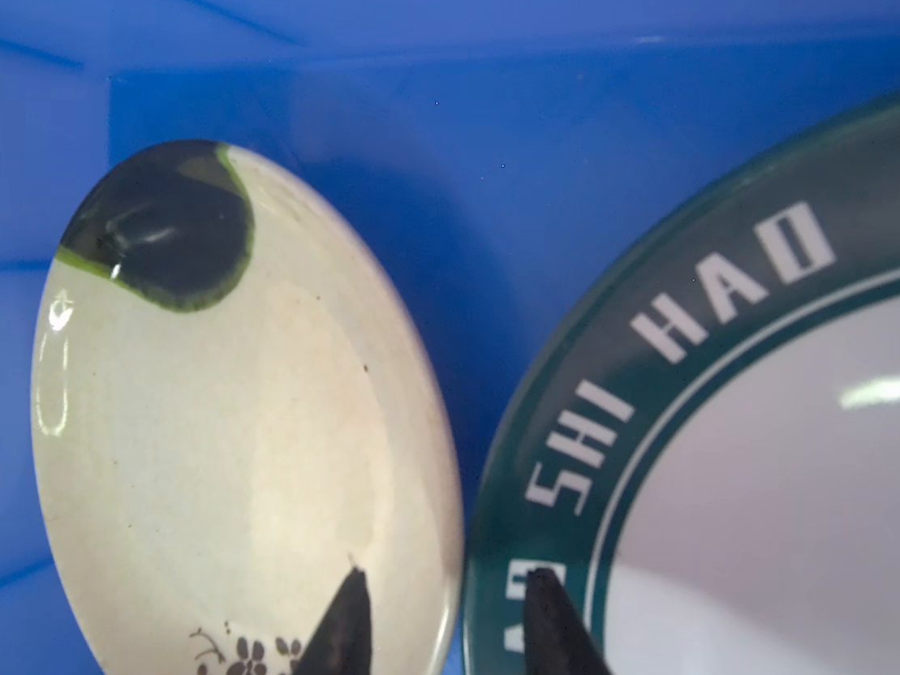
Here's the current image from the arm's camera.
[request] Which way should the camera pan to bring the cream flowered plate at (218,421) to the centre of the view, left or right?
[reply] Left.
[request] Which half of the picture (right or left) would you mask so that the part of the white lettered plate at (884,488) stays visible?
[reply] Left.
